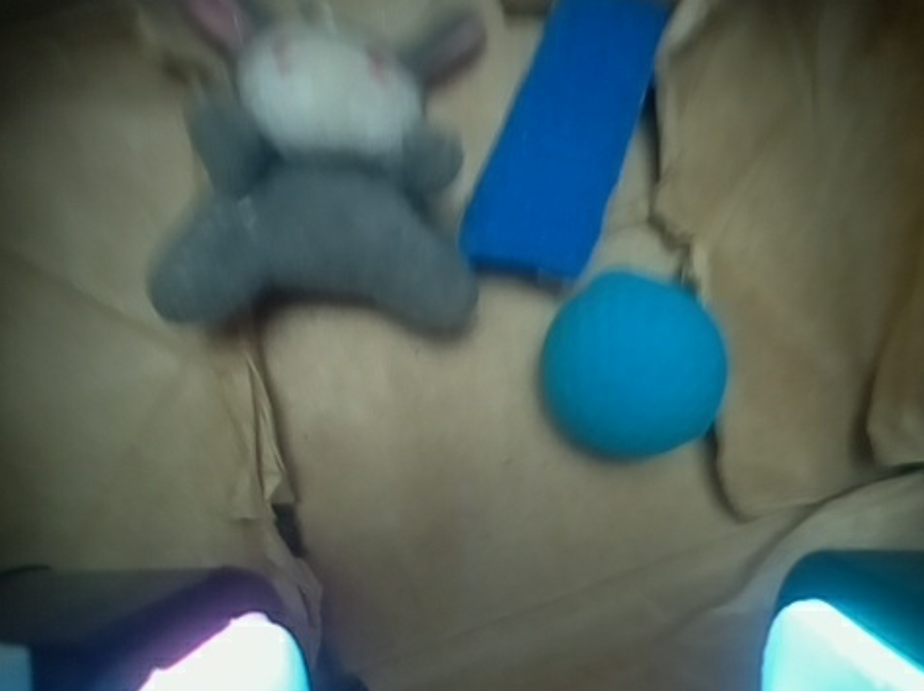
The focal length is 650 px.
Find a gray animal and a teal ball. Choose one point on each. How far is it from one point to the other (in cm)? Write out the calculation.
Gray animal: at (311, 200), depth ≈ 11.5 cm
Teal ball: at (631, 362), depth ≈ 13.1 cm
Offset across the image ≈ 6.7 cm
Depth offset = 13.1 - 11.5 = 1.6 cm
Straight-line distance = sqrt(offset across the image^2 + depth offset^2) = sqrt(6.7^2 + 1.6^2) = 6.9 cm
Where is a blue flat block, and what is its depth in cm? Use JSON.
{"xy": [565, 125], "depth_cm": 13.6}
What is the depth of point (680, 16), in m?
0.14
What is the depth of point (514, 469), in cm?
15.2
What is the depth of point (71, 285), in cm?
12.7
